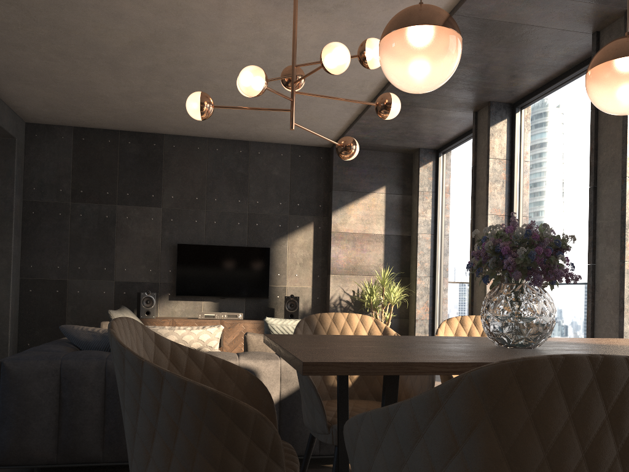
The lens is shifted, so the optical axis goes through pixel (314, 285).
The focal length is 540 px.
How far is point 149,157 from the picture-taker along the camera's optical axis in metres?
7.38

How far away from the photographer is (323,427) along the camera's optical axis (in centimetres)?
191

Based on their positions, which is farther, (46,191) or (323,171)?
(323,171)

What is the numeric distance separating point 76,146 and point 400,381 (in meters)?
6.48

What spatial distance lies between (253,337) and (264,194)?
4936 mm

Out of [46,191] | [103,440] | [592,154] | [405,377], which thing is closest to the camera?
[405,377]

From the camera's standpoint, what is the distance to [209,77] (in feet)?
17.9

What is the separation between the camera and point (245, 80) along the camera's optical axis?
3.38 m

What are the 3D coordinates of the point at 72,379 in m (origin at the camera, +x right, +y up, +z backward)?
(-1.14, -0.44, -2.55)

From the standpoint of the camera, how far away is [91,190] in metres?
7.23

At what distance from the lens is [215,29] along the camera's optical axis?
4.44 meters

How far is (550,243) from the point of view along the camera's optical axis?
1.60 meters

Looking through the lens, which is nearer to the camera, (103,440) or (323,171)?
(103,440)

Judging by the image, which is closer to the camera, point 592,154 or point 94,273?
point 592,154

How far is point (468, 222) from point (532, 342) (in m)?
5.43

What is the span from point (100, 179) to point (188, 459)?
676 cm

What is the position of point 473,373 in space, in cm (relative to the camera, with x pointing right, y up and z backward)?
(23, -13, -78)

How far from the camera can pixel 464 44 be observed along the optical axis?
176 inches

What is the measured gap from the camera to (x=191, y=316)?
24.5 feet

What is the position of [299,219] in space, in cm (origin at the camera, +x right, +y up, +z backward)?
(-22, 95, -779)

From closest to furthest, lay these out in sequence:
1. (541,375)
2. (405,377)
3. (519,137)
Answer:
(541,375)
(405,377)
(519,137)

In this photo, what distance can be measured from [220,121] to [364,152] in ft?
7.01

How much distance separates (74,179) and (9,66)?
2.05 metres
